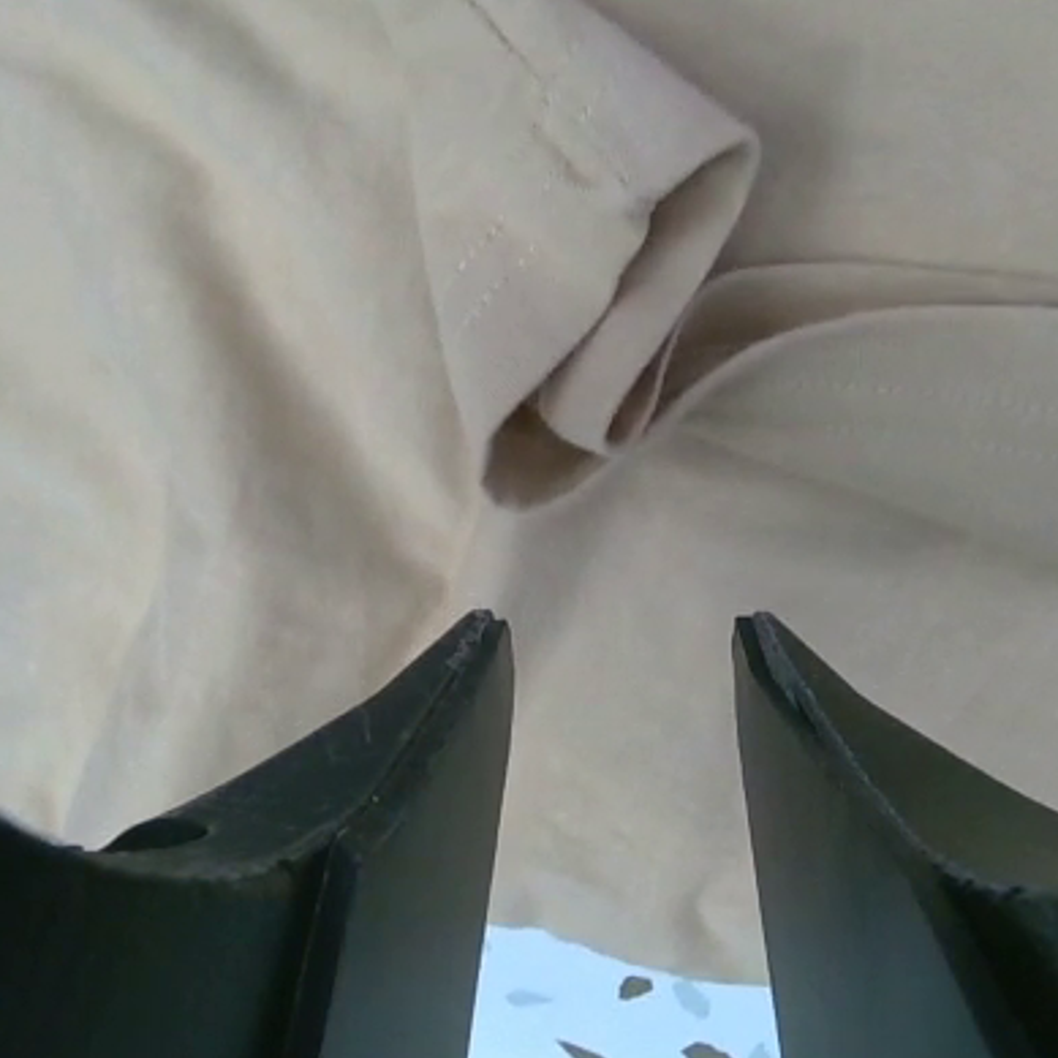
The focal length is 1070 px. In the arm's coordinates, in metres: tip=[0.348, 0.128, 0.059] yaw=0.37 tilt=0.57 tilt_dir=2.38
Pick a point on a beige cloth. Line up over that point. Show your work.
Beige cloth: pixel (966, 216)
Spot straight below the gripper: (691, 512)
Gap right in the picture ≈ 0.042 m
Gap up in the picture ≈ 0.052 m
Picture right, in the arm's axes = (cos(yaw), sin(yaw)) = (cos(0.37), sin(0.37)) = (0.932, 0.362)
Picture up, in the arm's axes = (-sin(yaw), cos(yaw)) = (-0.362, 0.932)
Move = gap right * picture right + gap up * picture up = 0.042 * (0.932, 0.362) + 0.052 * (-0.362, 0.932) = (0.020, 0.064) m
Target = tip + move = (0.348, 0.128) + (0.020, 0.064) = (0.368, 0.192) m
Distance to move = sqrt(0.020^2 + 0.064^2) = 0.067 m
Lined up to begin with (within 0.02 m)? 0.067 >= 0.02, so no
